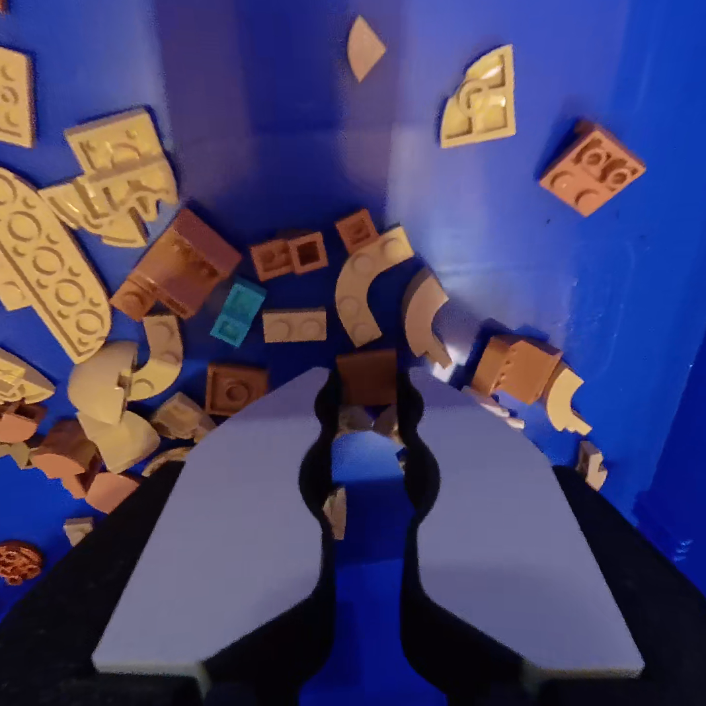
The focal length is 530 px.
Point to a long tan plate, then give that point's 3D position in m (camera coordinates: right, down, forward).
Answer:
(30, 253), at (-0.071, -0.021, 0.125)

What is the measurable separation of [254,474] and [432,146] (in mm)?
83

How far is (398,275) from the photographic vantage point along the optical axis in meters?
0.14

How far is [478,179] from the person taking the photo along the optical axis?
129 mm

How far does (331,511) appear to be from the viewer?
0.544 ft

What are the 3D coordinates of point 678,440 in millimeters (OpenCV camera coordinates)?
(107, 29, 168)

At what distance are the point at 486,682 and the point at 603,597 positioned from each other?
0.02 meters

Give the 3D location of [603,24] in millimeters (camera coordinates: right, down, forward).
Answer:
(52, -67, 117)

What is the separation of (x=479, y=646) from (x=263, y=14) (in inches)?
4.60

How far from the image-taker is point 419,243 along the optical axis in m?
0.14

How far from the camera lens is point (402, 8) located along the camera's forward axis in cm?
11.3

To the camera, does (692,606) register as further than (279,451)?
No

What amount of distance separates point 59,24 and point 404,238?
3.09 inches

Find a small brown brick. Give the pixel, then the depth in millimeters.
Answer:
(367,371), 141 millimeters

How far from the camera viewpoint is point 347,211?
5.11 inches

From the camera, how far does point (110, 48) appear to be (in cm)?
11.2

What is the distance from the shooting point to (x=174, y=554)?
0.07m
